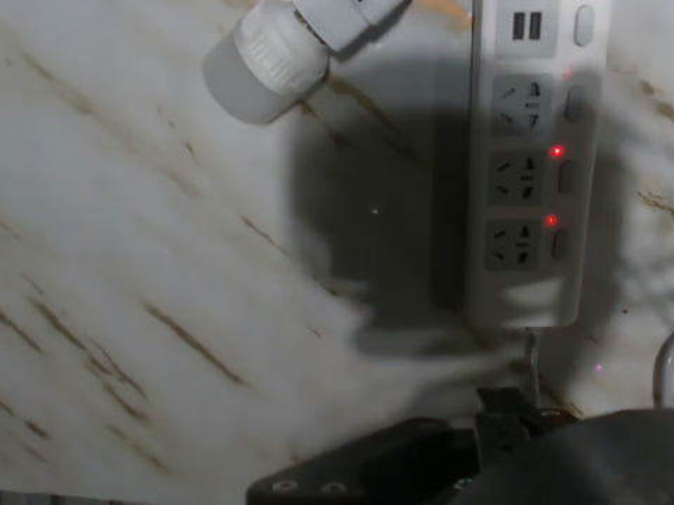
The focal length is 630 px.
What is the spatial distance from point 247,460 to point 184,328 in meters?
0.116

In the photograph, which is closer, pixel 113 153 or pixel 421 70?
pixel 421 70

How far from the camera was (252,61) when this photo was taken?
1.090ft

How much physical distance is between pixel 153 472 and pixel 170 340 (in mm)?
114

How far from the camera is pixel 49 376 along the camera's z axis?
0.468 metres

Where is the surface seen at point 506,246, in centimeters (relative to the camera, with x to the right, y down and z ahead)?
(10.3, -0.4, 38.1)

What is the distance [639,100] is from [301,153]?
21.1cm

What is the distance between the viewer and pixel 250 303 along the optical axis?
43.9cm

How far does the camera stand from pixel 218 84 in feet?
1.143

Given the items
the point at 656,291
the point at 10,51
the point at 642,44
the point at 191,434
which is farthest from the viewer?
the point at 191,434

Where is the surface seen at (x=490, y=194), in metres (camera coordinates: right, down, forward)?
(0.091, -0.035, 0.370)

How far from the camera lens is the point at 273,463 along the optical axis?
485 millimetres

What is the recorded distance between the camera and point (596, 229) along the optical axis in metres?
0.406

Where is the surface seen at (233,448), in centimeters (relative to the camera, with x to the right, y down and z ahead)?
(-7.6, 14.6, 48.2)

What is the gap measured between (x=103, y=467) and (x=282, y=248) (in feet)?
0.741

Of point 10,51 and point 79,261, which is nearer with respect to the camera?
point 10,51

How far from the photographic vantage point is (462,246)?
0.415 metres

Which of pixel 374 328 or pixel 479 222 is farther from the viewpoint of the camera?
pixel 374 328

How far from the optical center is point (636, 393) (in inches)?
17.58

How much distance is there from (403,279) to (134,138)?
0.192m

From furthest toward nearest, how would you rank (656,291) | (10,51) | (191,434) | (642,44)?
(191,434) > (656,291) > (10,51) > (642,44)

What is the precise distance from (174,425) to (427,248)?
0.748 ft

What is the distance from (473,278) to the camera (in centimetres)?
39.2
